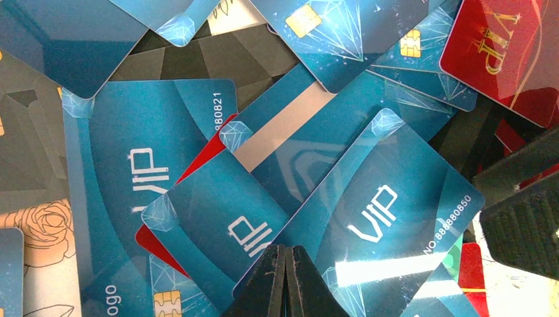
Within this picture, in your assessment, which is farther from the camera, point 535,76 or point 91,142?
point 535,76

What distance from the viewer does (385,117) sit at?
0.103 metres

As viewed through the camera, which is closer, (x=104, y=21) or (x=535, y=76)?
(x=104, y=21)

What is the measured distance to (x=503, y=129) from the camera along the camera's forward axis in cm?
11.8

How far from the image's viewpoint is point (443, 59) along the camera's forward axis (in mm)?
109

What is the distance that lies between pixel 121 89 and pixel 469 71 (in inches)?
5.01

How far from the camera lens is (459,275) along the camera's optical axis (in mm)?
113

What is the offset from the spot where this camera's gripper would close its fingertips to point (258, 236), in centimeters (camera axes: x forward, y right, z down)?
(0.2, -1.0, -0.8)

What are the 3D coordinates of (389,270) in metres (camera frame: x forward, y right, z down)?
(0.103, 0.040, 0.041)

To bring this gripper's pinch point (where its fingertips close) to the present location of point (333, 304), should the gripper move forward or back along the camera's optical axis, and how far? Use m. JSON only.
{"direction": "back", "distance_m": 0.038}

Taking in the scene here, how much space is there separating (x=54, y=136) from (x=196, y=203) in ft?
0.161

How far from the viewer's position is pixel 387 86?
0.349 ft

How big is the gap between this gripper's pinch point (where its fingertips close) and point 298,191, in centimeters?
2.4

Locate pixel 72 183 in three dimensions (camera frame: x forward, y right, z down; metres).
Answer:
(0.090, -0.066, 0.008)

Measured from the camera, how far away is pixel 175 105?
0.312 feet

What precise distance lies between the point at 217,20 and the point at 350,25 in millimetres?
48

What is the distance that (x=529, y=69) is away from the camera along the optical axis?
0.115 m

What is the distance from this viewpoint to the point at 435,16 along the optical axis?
11.1cm

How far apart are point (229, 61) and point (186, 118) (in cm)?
2.5

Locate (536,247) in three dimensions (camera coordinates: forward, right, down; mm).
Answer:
(74, 67, 23)

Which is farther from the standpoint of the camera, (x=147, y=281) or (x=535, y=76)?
(x=535, y=76)

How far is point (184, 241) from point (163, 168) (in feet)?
0.082

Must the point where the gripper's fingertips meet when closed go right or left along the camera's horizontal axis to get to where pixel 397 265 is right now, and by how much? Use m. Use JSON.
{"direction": "right", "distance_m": 0.041}

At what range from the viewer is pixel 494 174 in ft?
0.368
